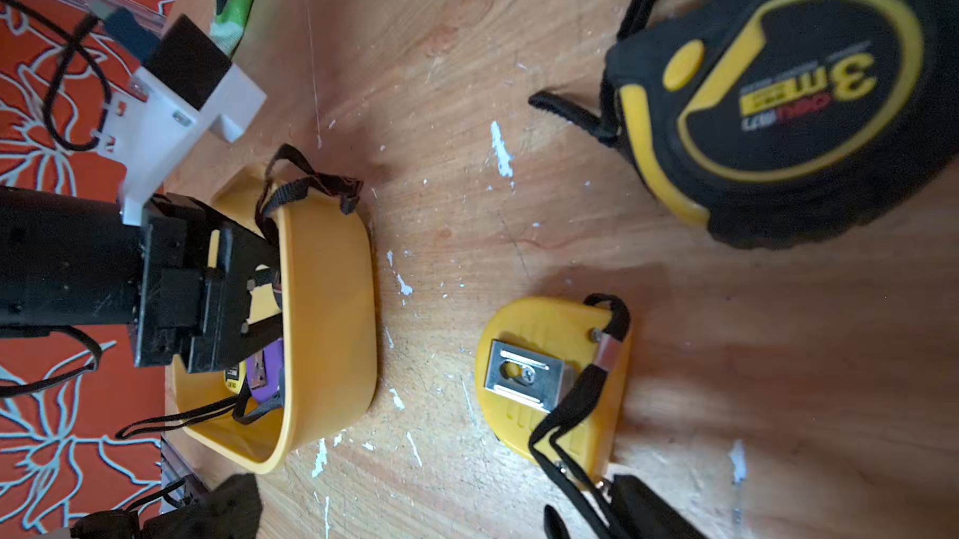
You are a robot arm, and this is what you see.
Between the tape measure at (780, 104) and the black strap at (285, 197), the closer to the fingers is the tape measure.
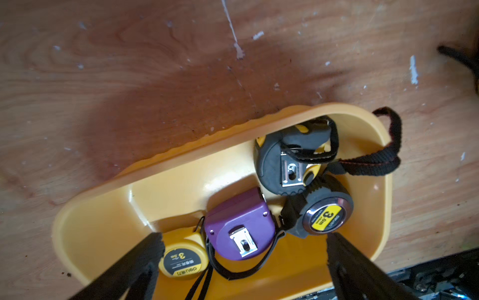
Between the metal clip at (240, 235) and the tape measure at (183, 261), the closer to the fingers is the metal clip.
